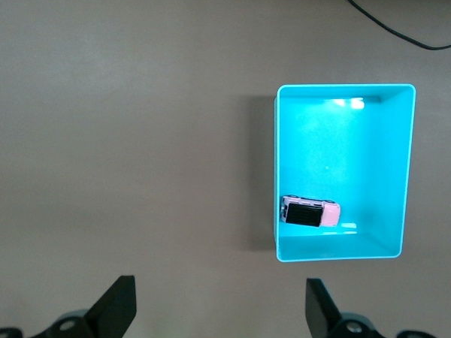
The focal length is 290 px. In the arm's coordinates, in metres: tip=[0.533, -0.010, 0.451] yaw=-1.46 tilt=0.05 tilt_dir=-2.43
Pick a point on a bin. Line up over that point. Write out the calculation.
Bin: at (406, 170)
Going straight down, the gripper lands at: (229, 173)
Offset right in the image ≈ 0.302 m
Offset up in the image ≈ 0.019 m
Image right, in the arm's axes = (cos(yaw), sin(yaw)) = (cos(-1.46), sin(-1.46)) = (0.111, -0.994)
Image up, in the arm's axes = (-sin(yaw), cos(yaw)) = (0.994, 0.111)
Move = offset right × image right + offset up × image up = 0.302 × (0.111, -0.994) + 0.019 × (0.994, 0.111) = (0.052, -0.298) m
Target = tip + move = (0.533, -0.010) + (0.052, -0.298) = (0.585, -0.308) m
Distance to move = √(0.052² + (-0.298)²) = 0.303 m
Lined up to begin with (within 0.02 m)? 0.303 ≥ 0.02, so no
